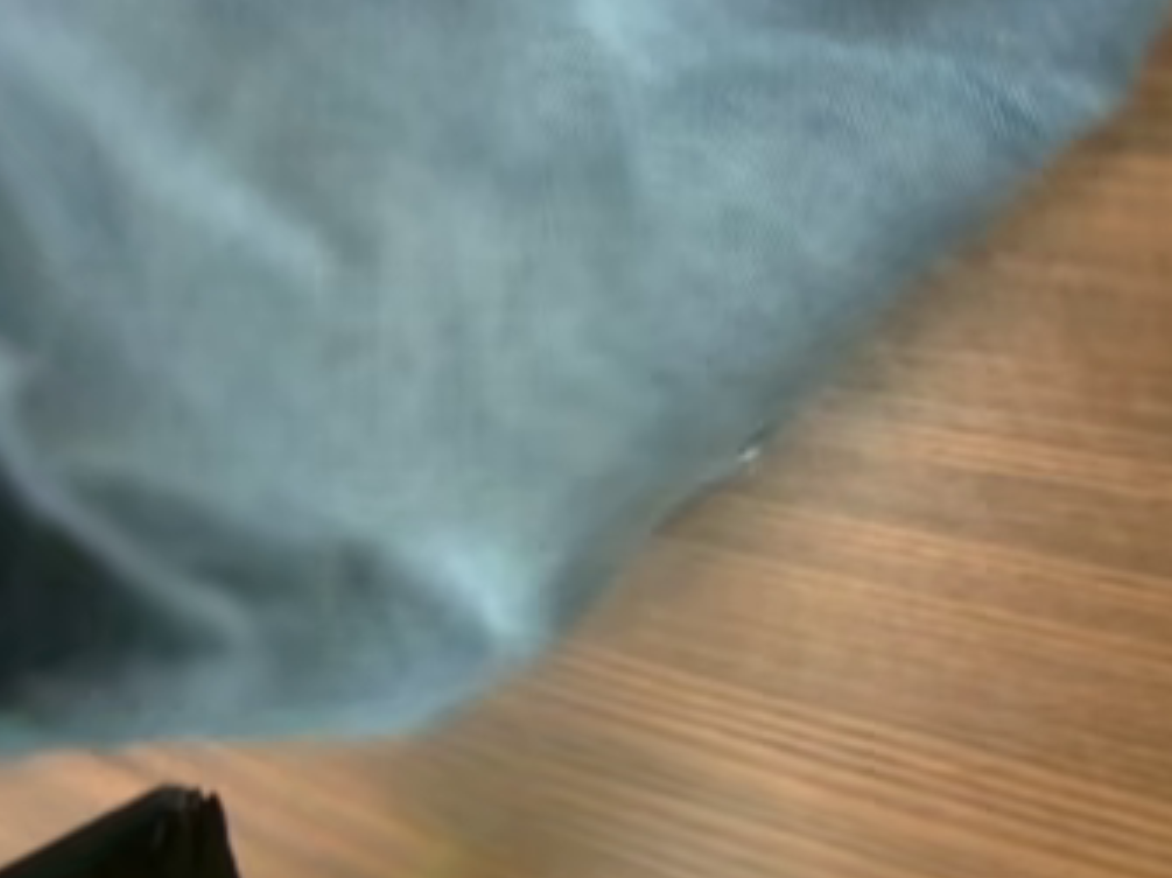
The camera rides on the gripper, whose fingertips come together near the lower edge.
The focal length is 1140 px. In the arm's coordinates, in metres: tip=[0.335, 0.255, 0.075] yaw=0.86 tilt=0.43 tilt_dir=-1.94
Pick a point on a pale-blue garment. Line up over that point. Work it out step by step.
Pale-blue garment: pixel (299, 173)
Spot straight below the gripper: (999, 372)
Offset right in the image ≈ -0.116 m
Offset up in the image ≈ 0.015 m
Image right, in the arm's axes = (cos(yaw), sin(yaw)) = (cos(0.86), sin(0.86)) = (0.652, 0.758)
Image up, in the arm's axes = (-sin(yaw), cos(yaw)) = (-0.758, 0.652)
Move = offset right × image right + offset up × image up = -0.116 × (0.652, 0.758) + 0.015 × (-0.758, 0.652) = (-0.087, -0.078) m
Goal = tip + move = (0.335, 0.255) + (-0.087, -0.078) = (0.248, 0.177) m
Distance to move = √((-0.087)² + (-0.078)²) = 0.117 m
Lined up to begin with (within 0.02 m)? 0.117 ≥ 0.02, so no
